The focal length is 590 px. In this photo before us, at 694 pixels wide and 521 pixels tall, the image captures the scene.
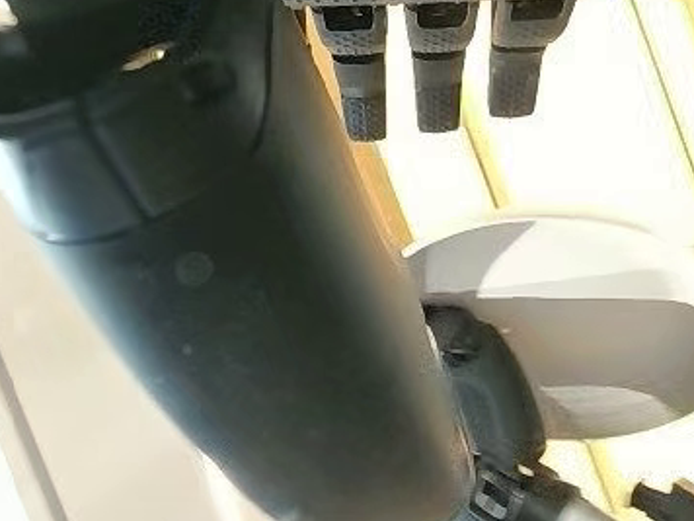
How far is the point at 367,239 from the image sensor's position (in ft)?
0.233

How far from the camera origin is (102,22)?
5.0 cm

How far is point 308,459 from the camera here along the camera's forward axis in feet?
0.249

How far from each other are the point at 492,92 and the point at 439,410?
117mm

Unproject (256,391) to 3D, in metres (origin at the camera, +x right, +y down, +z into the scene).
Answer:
(-0.010, 0.015, 0.068)

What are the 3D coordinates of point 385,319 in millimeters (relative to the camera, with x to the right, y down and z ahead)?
(5, 7, 74)

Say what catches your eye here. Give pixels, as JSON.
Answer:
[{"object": "plate", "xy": [583, 320]}]

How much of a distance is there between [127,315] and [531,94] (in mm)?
143

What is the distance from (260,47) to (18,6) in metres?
0.020

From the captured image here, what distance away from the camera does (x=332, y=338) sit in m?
0.068

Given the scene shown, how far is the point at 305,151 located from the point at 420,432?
4.6 centimetres

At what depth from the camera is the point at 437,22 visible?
0.460ft

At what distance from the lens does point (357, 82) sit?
0.500ft

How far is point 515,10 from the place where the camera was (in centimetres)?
13.2

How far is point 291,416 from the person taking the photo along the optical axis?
0.071 meters
